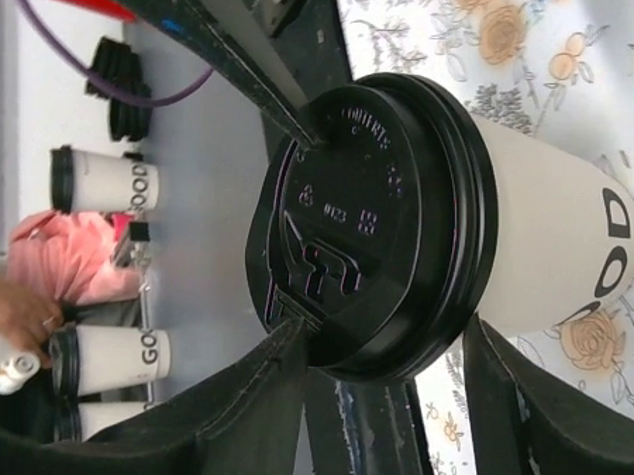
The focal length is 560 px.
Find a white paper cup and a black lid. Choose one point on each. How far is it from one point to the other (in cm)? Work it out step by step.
White paper cup: pixel (89, 181), depth ≈ 67.9 cm
Black lid: pixel (374, 234), depth ≈ 13.9 cm
Offset across the image ≈ 38.1 cm
Depth offset = 67.9 - 13.9 = 54.0 cm
Total distance = sqrt(offset across the image^2 + depth offset^2) = sqrt(38.1^2 + 54.0^2) = 66.1 cm
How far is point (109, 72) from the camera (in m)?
0.786
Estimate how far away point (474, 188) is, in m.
0.131
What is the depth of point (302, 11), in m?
0.429
